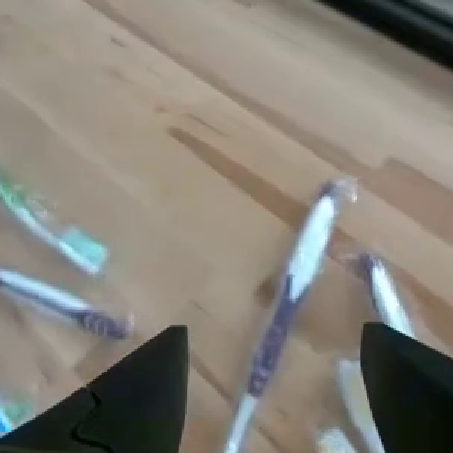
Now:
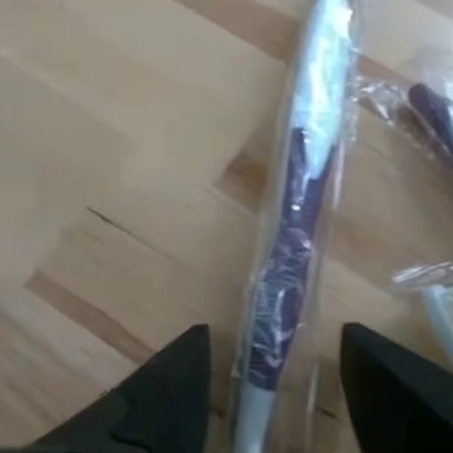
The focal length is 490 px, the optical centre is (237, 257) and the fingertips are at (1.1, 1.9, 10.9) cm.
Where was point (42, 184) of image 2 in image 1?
[173, 286]
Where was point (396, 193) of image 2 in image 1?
[340, 305]
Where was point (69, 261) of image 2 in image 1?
[180, 323]
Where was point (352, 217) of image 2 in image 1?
[313, 315]
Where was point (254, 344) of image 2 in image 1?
[251, 377]
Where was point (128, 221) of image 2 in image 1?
[208, 309]
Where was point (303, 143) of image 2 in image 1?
[290, 283]
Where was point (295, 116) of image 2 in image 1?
[290, 268]
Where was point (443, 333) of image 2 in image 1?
[342, 385]
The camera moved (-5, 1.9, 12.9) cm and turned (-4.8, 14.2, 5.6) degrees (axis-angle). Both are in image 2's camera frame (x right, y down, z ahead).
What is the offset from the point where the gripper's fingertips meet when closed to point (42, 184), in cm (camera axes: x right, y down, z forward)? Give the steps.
Same point in image 1: (173, 286)
Lens distortion: small
With the camera's turn undone = (173, 286) rotated by (4.8, -14.2, -5.6) degrees = (44, 258)
Parallax in y = 258 - 184 = 74 px
Pixels from centre = 258 - 257 = 1 px
Depth = (focal length * move down - pixels from centre * move ahead) / parallax = (490 * 1.9 - 1 * 12.9) / 74 = (931 - 12.9) / 74 = 918.1 / 74 = 12.4 cm
Right of the camera = (x - centre x) * depth / focal length = (42 - 237) * 12.4 / 490 = -4.9 cm
Down from the camera = (y - centre y) * depth / focal length = (184 - 257) * 12.4 / 490 = -1.8 cm
From the fingertips = (right, down, depth) - fingertips = (-4.9, -1.8, 12.4) - (1.1, 1.9, 10.9) = (-6.0, -3.7, 1.5) cm
Between the fingers? no
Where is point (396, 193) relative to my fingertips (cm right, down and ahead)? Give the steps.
Same point in image 1: (340, 305)
Lens distortion: small
With the camera's turn undone = (340, 305) rotated by (4.8, -14.2, -5.6) degrees = (219, 259)
Parallax in x = 219 - 396 = -177 px
Pixels from centre = 219 - 237 = -18 px
Depth = (focal length * move right - pixels from centre * move ahead) / parallax = (490 * (-5) - (-18) * 12.9) / (-177) = (-2450 - (-232.2)) / (-177) = -2217.8 / (-177) = 12.5 cm
Right of the camera = (x - centre x) * depth / focal length = (396 - 237) * 12.5 / 490 = 4.1 cm
Down from the camera = (y - centre y) * depth / focal length = (193 - 257) * 12.5 / 490 = -1.6 cm
From the fingertips = (right, down, depth) - fingertips = (4.1, -1.6, 12.5) - (1.1, 1.9, 10.9) = (3.0, -3.5, 1.6) cm
Between the fingers? no
